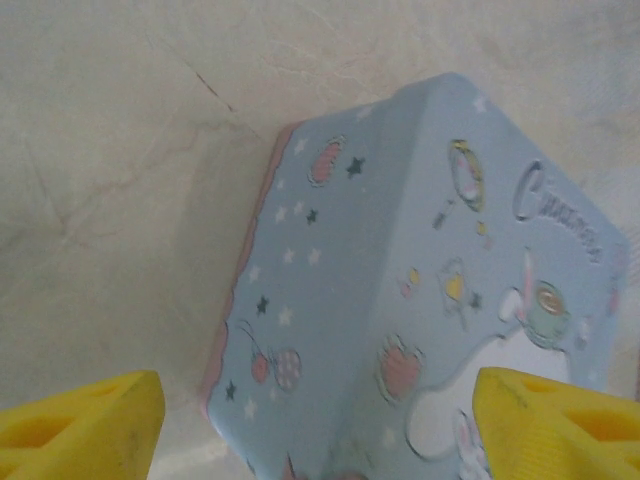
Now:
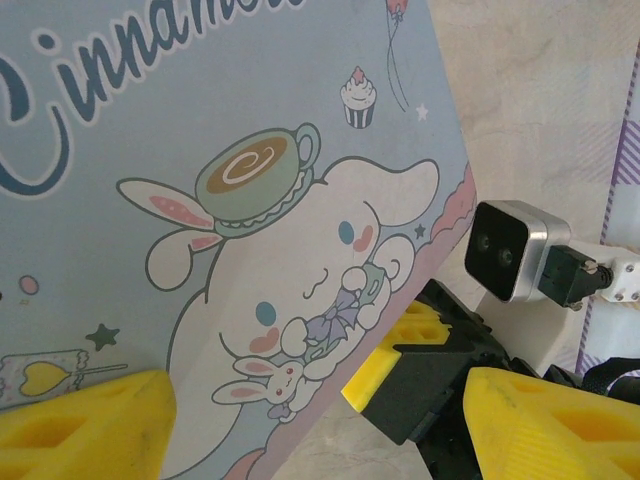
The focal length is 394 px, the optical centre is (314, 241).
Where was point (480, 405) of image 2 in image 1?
on the gripper
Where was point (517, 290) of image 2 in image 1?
out of view
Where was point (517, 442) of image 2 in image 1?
on the gripper
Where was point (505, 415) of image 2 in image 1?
on the gripper
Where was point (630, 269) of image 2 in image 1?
out of view
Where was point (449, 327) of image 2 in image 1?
out of view
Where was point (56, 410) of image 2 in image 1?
on the gripper
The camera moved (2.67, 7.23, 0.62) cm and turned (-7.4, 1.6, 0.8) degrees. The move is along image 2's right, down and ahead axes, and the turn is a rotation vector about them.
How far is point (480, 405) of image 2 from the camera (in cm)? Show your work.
Match in image 1: it moves with the camera, so can't triangulate
Depth by eye ≈ 8.5 cm
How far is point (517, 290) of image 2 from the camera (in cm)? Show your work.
Match in image 1: out of view, so can't triangulate
Depth by eye ≈ 17.9 cm
